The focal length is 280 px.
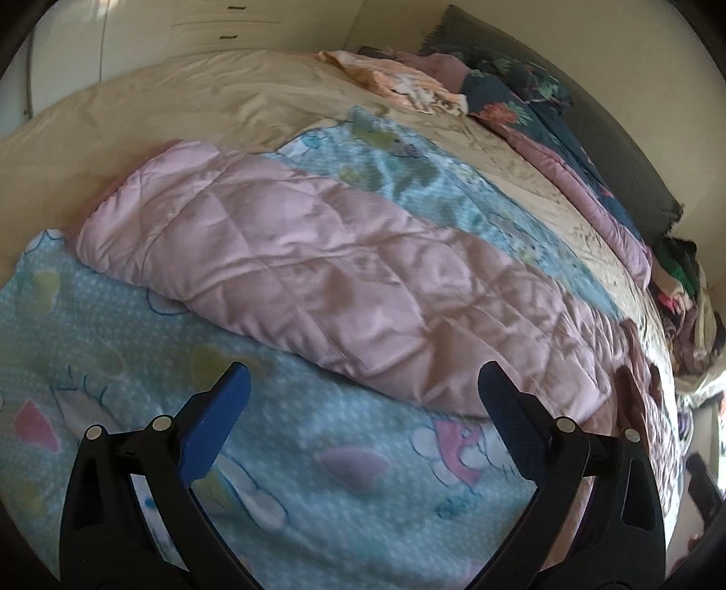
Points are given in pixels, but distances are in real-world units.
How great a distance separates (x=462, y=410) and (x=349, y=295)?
8.8cm

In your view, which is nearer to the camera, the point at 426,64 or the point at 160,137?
the point at 160,137

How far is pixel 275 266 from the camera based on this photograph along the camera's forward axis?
0.432 ft

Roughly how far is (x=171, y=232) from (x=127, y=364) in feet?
0.232

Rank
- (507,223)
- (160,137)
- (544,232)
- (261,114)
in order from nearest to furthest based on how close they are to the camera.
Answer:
(160,137) → (261,114) → (507,223) → (544,232)

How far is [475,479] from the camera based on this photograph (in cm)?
12.7

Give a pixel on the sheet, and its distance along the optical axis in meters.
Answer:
(318, 477), 0.103 meters

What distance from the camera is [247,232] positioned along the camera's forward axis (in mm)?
136

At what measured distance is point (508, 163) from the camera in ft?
2.194

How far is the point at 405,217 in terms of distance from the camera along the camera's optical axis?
224mm

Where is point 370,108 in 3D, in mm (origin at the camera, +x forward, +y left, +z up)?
(462, -15, 349)

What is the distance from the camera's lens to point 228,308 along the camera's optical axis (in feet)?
0.367

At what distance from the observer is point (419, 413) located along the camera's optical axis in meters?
0.142

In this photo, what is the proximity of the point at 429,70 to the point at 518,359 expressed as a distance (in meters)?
1.372

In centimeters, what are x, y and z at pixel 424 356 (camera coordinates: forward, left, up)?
(13.8, -3.1, -3.4)

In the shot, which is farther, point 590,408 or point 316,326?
point 590,408

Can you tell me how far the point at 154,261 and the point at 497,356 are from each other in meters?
0.190

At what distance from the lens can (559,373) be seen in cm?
15.3
